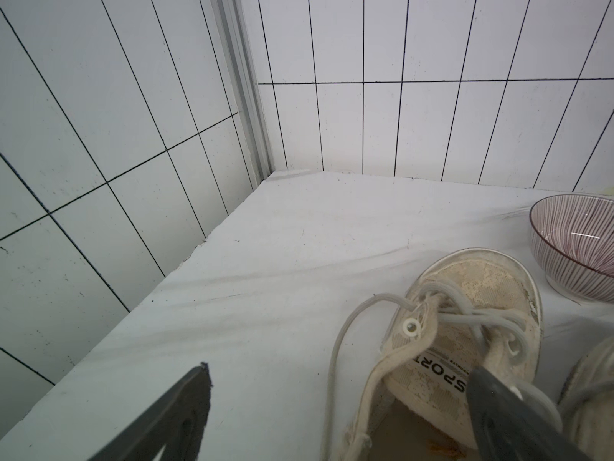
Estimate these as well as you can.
Operator: Forward distance along the approach axis, fingertips to the beige sneaker @ (466, 322)?
1) 3 cm 2) 5 cm
Robot: 1) 3 cm
Operator: Forward distance along the approach axis, fingertips to the pink ribbed bowl @ (609, 252)?
1) 30 cm 2) 14 cm
Robot: 2) 14 cm
Operator: Where does the beige sneaker @ (466, 322) sit, left or right, with respect to the gripper?
1) left 2) right
Robot: 2) right
